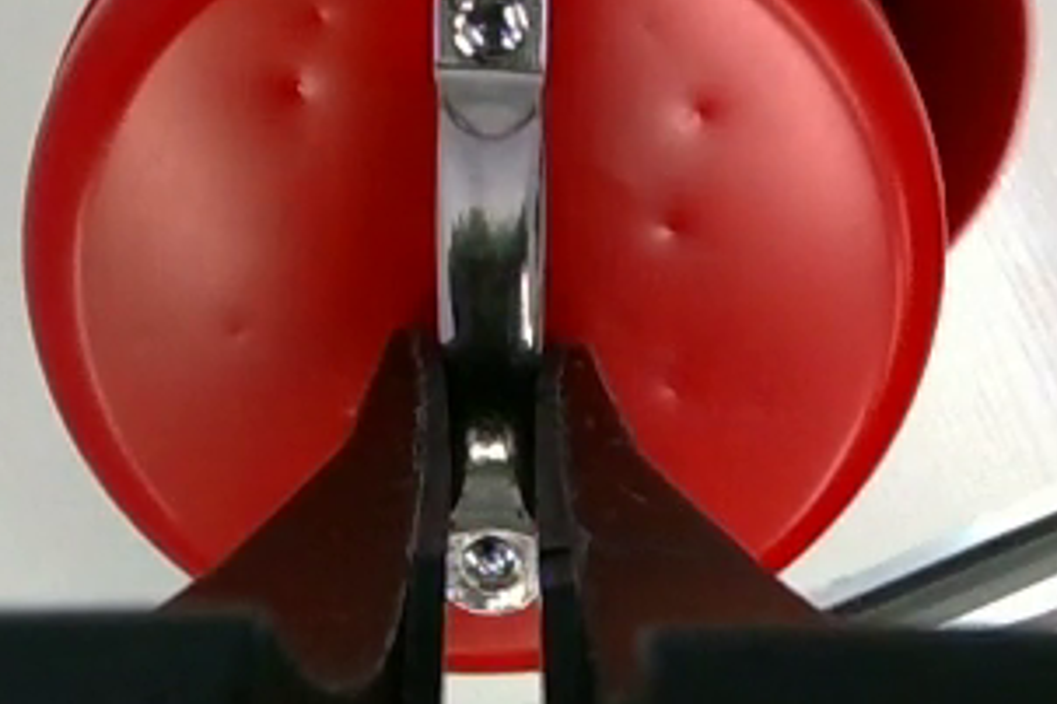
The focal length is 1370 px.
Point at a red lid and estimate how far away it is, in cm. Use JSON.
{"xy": [232, 155], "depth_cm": 14.3}
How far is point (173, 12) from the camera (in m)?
0.14
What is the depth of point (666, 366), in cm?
15.1
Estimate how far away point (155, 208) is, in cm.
14.5
